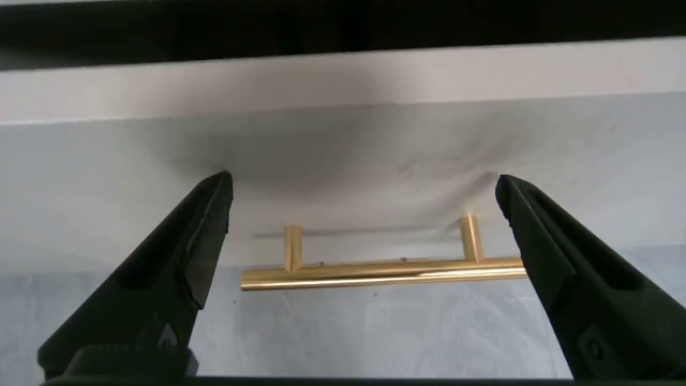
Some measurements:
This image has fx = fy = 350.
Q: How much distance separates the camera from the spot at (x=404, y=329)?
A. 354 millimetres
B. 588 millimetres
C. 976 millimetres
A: B. 588 millimetres
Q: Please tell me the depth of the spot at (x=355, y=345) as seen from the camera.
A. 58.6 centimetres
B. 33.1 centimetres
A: A. 58.6 centimetres
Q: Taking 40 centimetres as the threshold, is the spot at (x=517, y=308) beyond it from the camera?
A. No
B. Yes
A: B. Yes
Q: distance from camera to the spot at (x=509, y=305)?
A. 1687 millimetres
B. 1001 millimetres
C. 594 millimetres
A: C. 594 millimetres
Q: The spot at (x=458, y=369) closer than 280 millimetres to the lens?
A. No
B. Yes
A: A. No
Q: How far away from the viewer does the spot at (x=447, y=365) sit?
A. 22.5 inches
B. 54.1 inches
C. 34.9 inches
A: A. 22.5 inches
